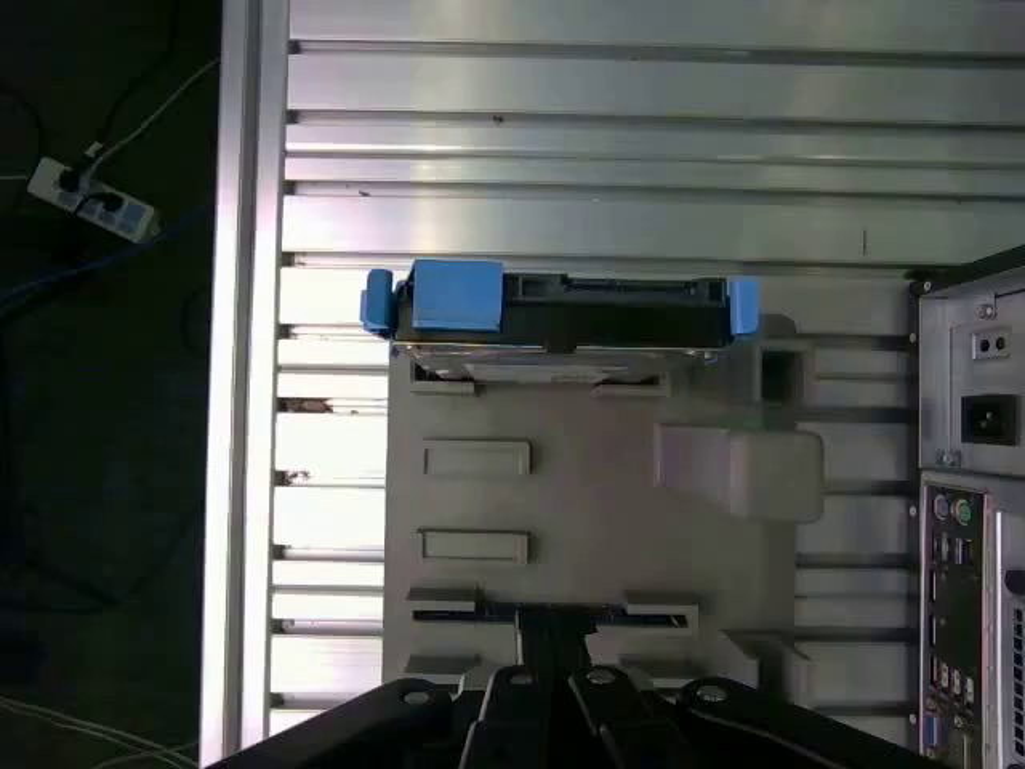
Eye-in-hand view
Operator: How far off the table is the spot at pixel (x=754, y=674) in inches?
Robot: 1.7 in
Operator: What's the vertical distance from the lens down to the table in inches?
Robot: 13.6 in
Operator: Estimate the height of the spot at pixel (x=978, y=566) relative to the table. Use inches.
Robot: 1.9 in
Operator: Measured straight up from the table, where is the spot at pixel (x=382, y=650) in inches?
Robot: 0.0 in
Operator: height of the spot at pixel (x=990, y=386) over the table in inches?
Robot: 1.5 in
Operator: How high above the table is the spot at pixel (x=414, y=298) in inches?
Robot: 6.3 in
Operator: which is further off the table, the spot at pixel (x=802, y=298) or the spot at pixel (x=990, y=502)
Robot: the spot at pixel (x=990, y=502)
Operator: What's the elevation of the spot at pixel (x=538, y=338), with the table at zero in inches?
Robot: 6.1 in
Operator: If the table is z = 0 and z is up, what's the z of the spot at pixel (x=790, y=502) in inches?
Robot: 5.7 in
